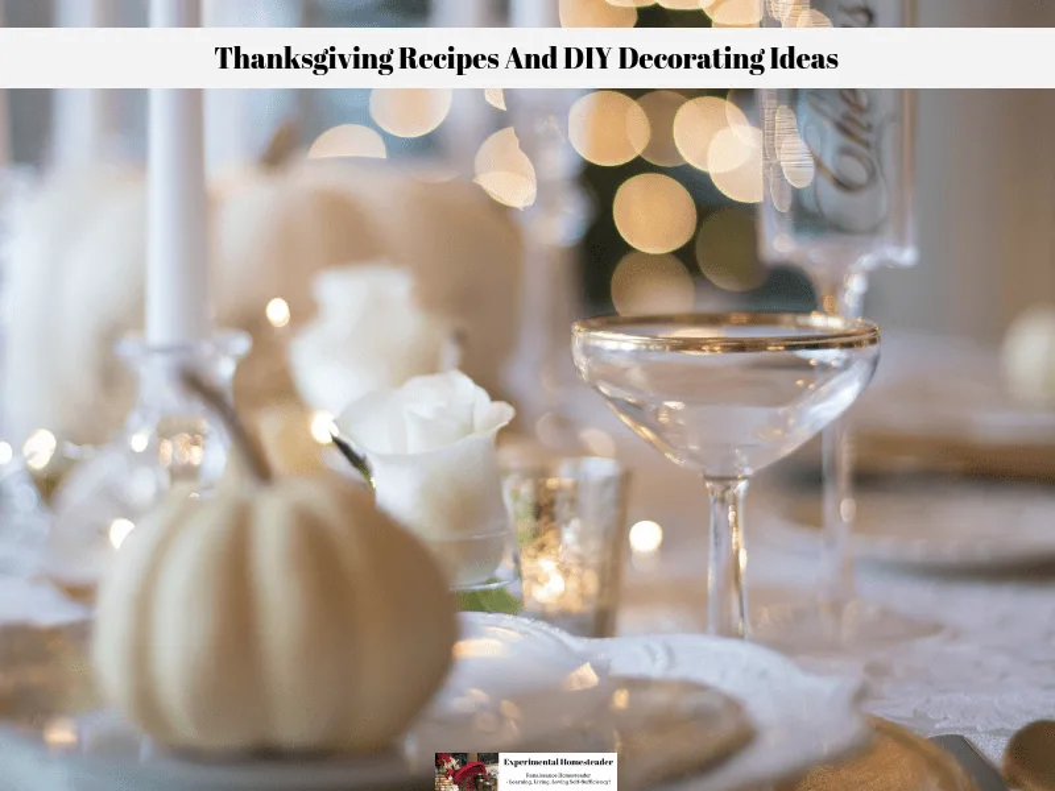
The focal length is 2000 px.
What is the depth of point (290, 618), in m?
0.497
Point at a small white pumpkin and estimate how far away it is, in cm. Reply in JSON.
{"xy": [272, 618], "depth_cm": 49.6}
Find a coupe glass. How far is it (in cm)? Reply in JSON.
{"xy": [725, 404], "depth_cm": 60.6}
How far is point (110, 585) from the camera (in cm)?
50.1
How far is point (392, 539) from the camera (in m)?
0.509
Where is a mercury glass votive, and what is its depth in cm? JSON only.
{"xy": [571, 541], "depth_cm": 70.0}
